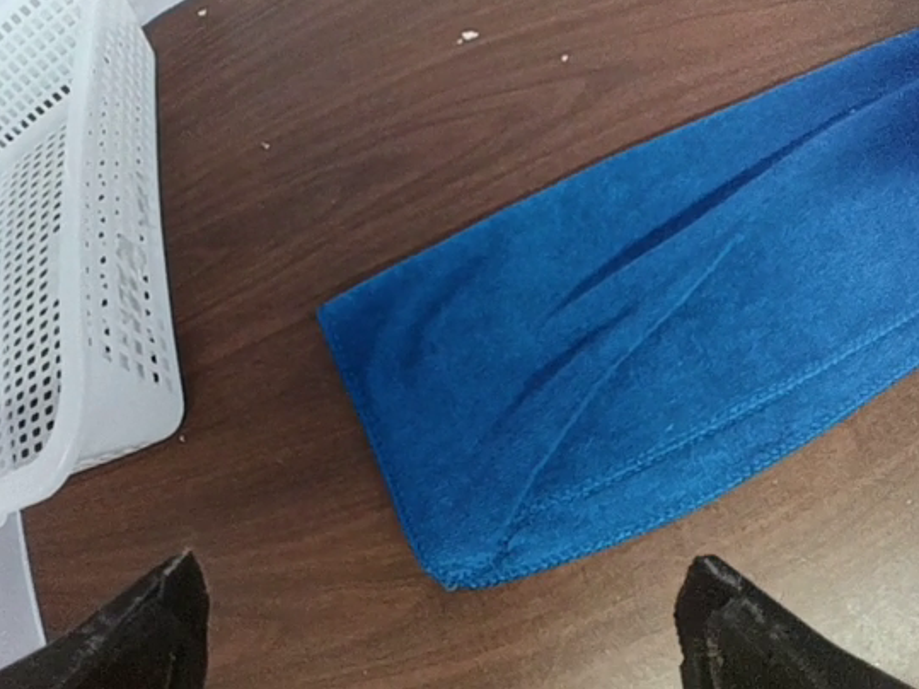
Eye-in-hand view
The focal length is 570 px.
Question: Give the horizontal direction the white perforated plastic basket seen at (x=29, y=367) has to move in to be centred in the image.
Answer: Right

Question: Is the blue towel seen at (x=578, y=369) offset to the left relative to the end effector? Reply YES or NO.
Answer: NO

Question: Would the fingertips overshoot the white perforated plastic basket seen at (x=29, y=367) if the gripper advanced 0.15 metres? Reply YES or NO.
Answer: NO

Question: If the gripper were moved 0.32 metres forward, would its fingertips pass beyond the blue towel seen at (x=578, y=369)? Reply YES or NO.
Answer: YES

